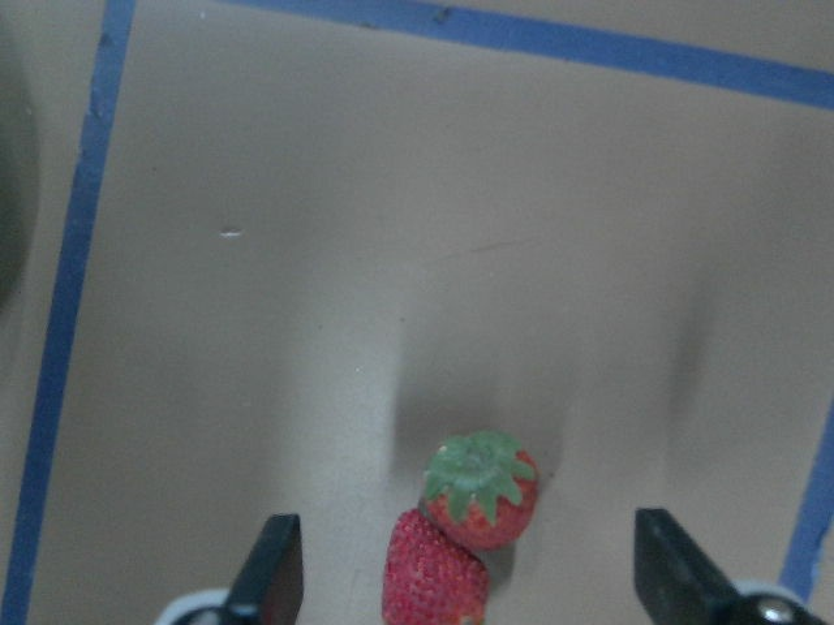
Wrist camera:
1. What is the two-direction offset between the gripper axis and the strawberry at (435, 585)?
0.3 inches to the left, then 0.5 inches down
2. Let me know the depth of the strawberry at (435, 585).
Approx. 6.2 inches
